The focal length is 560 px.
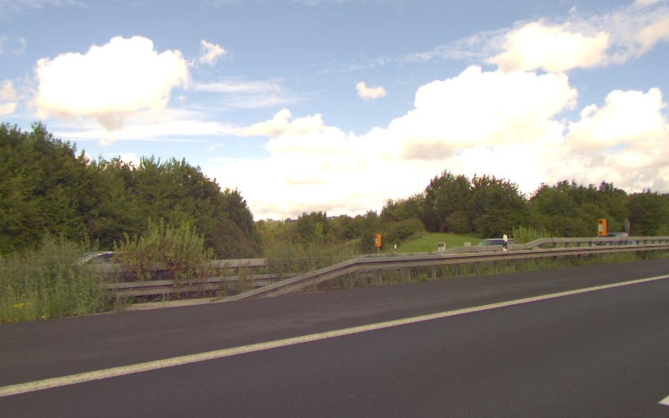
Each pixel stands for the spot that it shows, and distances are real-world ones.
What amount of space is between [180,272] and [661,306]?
979cm

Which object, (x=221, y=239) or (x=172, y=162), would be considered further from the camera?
(x=221, y=239)

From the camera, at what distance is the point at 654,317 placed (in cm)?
1011

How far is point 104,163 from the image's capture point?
49.9 metres

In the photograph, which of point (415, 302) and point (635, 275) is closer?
point (415, 302)

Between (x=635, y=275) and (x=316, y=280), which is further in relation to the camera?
(x=635, y=275)

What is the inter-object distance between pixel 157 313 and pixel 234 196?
69.9 metres

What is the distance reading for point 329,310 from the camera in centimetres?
967

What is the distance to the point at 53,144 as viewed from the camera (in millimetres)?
45949

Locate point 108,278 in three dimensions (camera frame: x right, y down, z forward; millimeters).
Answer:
(-4915, 1447, 11489)

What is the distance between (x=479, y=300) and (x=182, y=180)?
168 feet

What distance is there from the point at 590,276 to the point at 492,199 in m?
60.1

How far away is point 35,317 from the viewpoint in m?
8.53

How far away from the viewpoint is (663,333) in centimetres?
862

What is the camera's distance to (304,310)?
9700 millimetres

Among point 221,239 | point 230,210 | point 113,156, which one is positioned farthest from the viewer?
point 230,210

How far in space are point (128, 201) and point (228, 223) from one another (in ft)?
69.4

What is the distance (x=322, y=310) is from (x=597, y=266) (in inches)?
627

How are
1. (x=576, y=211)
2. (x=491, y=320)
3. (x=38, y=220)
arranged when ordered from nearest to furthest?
(x=491, y=320) → (x=38, y=220) → (x=576, y=211)

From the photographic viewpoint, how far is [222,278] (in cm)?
1363

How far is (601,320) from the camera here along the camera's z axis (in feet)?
31.5

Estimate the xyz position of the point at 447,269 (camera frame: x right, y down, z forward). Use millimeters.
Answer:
(3420, 1825, 17965)

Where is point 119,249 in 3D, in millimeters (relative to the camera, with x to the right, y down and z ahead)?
(-5128, 926, 12673)
